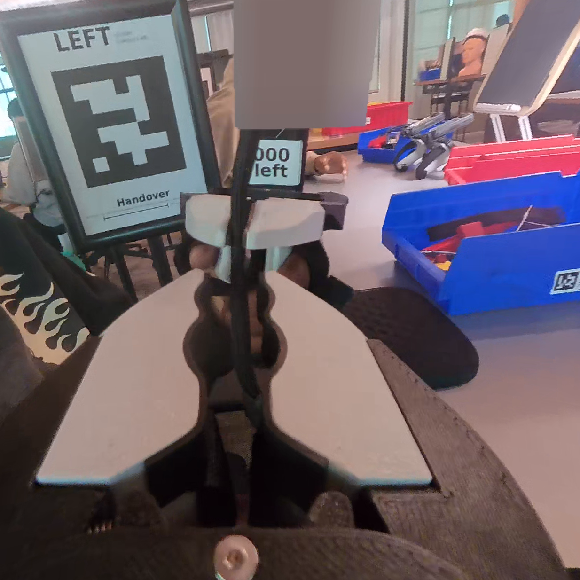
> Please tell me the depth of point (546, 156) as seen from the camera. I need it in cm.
roughly 83.0 cm
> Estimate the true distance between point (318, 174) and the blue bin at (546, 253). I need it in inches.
roughly 39.1 in
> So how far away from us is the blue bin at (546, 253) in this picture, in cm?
roughly 45.0 cm
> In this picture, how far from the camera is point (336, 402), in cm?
roughly 8.0 cm
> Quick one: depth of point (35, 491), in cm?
roughly 5.5 cm
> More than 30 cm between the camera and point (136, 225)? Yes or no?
yes
